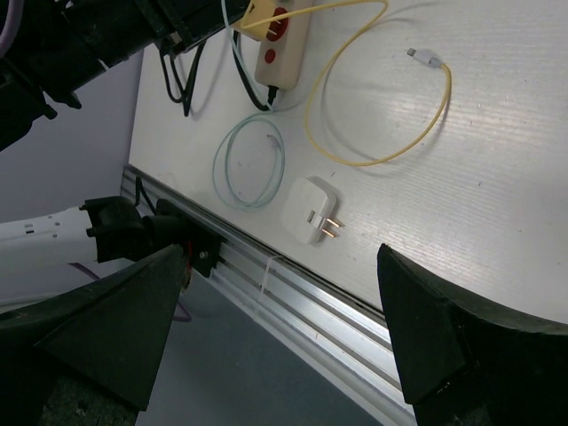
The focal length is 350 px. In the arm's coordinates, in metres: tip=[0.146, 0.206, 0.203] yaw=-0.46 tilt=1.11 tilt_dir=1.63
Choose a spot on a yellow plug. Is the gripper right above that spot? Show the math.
Yellow plug: pixel (263, 12)
Spot straight below the gripper: (455, 236)
Gap right in the image ≈ -0.170 m
Gap up in the image ≈ 0.230 m
Image right, in the arm's axes = (cos(yaw), sin(yaw)) = (cos(-0.46), sin(-0.46)) = (0.896, -0.444)
Image up, in the arm's axes = (-sin(yaw), cos(yaw)) = (0.444, 0.896)
Move = gap right × image right + gap up × image up = -0.170 × (0.896, -0.444) + 0.230 × (0.444, 0.896) = (-0.050, 0.282) m
Goal = tip + move = (0.146, 0.206) + (-0.050, 0.282) = (0.096, 0.488) m
Distance to move = √((-0.050)² + 0.282²) = 0.286 m
Lined up (within 0.02 m)? 0.286 ≥ 0.02, so no
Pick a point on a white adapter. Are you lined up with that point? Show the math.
White adapter: pixel (312, 200)
Spot straight below the gripper: (455, 236)
Gap right in the image ≈ -0.142 m
Gap up in the image ≈ 0.034 m
Image right, in the arm's axes = (cos(yaw), sin(yaw)) = (cos(-0.46), sin(-0.46)) = (0.896, -0.444)
Image up, in the arm's axes = (-sin(yaw), cos(yaw)) = (0.444, 0.896)
Move = gap right × image right + gap up × image up = -0.142 × (0.896, -0.444) + 0.034 × (0.444, 0.896) = (-0.112, 0.094) m
Goal = tip + move = (0.146, 0.206) + (-0.112, 0.094) = (0.034, 0.300) m
Distance to move = √((-0.112)² + 0.094²) = 0.146 m
Lined up (within 0.02 m)? 0.146 ≥ 0.02, so no
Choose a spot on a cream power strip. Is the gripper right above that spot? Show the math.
Cream power strip: pixel (280, 53)
Spot straight below the gripper: (455, 236)
Gap right in the image ≈ -0.177 m
Gap up in the image ≈ 0.199 m
Image right, in the arm's axes = (cos(yaw), sin(yaw)) = (cos(-0.46), sin(-0.46)) = (0.896, -0.444)
Image up, in the arm's axes = (-sin(yaw), cos(yaw)) = (0.444, 0.896)
Move = gap right × image right + gap up × image up = -0.177 × (0.896, -0.444) + 0.199 × (0.444, 0.896) = (-0.070, 0.257) m
Goal = tip + move = (0.146, 0.206) + (-0.070, 0.257) = (0.076, 0.463) m
Distance to move = √((-0.070)² + 0.257²) = 0.266 m
Lined up (within 0.02 m)? 0.266 ≥ 0.02, so no
